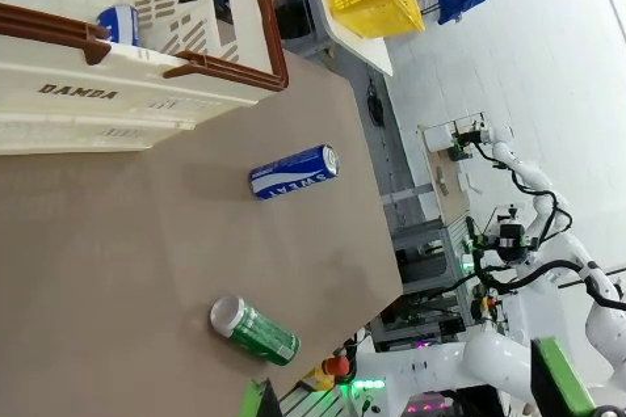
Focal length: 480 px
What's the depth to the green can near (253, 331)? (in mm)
571 millimeters
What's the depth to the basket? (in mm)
287 millimeters
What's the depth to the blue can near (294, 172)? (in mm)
697 millimeters
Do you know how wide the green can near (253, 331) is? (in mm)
51 millimeters
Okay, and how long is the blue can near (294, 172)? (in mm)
143 millimeters
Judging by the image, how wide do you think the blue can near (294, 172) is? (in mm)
50 millimeters
